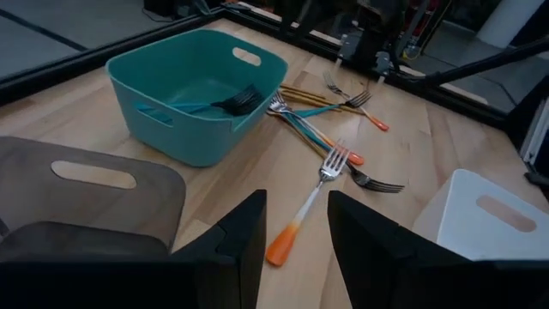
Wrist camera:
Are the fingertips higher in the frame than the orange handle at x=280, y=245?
Yep.

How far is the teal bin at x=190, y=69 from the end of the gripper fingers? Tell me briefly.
Something like 36 centimetres.

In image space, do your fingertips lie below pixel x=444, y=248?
Nope.

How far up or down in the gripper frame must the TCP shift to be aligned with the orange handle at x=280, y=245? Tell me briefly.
Approximately 12 centimetres down.

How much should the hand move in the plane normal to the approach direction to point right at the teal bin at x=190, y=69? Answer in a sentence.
You'd move 14 centimetres left and 4 centimetres up.

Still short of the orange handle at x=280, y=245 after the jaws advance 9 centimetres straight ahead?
yep

